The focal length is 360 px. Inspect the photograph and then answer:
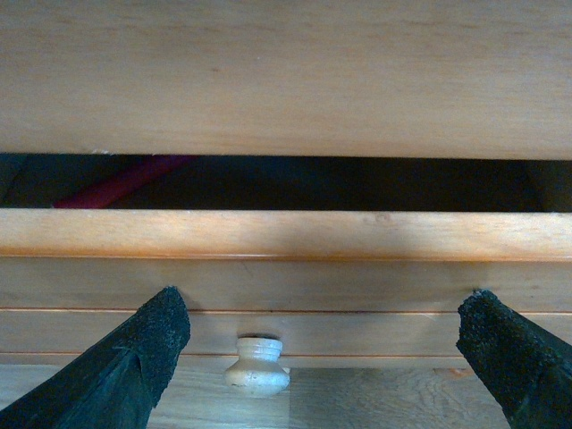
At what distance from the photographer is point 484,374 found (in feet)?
0.285

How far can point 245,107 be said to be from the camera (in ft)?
0.258

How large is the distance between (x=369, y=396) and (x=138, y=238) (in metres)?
0.439

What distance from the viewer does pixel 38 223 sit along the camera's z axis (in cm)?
8.0

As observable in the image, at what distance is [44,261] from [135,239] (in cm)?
2.2

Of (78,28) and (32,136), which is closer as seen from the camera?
(78,28)

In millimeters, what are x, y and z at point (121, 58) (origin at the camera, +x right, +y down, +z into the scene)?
(-32, -31, 69)

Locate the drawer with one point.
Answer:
(286,234)

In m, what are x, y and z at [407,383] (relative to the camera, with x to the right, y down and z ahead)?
(0.151, 0.207, 0.443)

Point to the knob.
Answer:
[256, 365]

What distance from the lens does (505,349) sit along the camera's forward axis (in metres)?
0.080

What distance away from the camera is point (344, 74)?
0.071m

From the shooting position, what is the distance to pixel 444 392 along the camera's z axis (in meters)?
0.438

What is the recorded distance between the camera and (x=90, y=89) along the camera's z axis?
76mm

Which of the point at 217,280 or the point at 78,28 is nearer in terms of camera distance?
the point at 78,28

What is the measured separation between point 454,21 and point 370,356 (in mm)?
125

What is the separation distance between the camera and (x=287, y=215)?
3.09 inches

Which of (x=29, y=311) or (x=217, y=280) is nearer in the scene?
(x=217, y=280)

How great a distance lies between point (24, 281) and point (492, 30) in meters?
0.116
